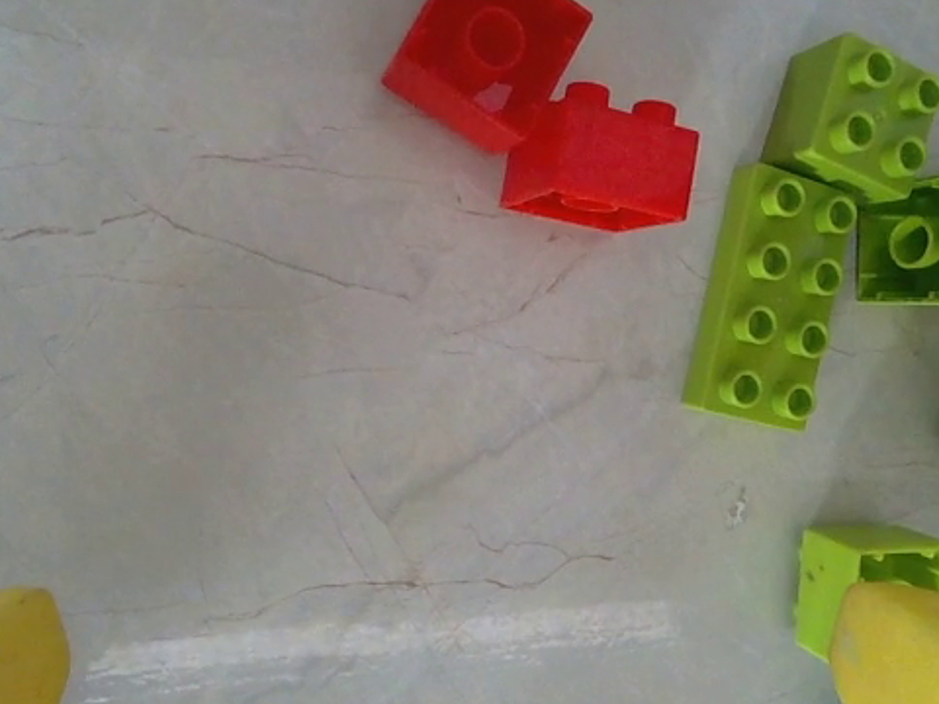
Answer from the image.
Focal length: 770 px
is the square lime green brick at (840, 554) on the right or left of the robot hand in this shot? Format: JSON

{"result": "right"}

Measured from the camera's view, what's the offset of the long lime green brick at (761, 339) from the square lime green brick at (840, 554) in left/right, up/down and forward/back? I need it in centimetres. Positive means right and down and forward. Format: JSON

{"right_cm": -2.2, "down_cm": -5.4, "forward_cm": -0.6}

